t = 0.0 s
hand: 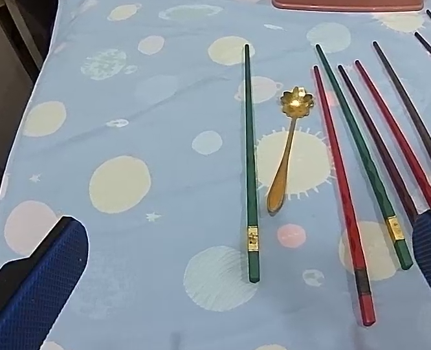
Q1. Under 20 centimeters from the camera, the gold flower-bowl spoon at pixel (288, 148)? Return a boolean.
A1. False

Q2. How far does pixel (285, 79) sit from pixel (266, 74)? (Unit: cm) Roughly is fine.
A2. 2 centimeters.

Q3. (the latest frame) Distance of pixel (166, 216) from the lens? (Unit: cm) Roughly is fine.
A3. 30 centimeters.

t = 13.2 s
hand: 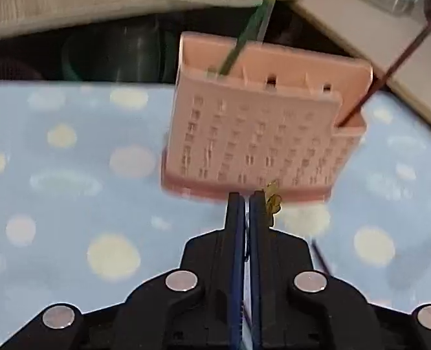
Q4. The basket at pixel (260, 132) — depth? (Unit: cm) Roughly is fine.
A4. 35 centimeters.

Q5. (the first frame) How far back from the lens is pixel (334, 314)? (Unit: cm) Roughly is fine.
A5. 24 centimeters.

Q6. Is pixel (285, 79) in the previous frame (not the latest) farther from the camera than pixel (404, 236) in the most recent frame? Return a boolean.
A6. False

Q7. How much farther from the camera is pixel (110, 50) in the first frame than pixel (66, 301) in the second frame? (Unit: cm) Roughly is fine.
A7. 11 centimeters.

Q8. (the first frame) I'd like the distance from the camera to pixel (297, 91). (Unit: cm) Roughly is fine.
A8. 34 centimeters.

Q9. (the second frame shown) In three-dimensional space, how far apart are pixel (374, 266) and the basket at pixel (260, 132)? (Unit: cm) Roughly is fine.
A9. 19 centimeters.

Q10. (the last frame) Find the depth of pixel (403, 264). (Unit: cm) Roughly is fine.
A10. 39 centimeters.

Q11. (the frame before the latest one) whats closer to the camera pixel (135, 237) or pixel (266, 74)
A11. Pixel (135, 237).

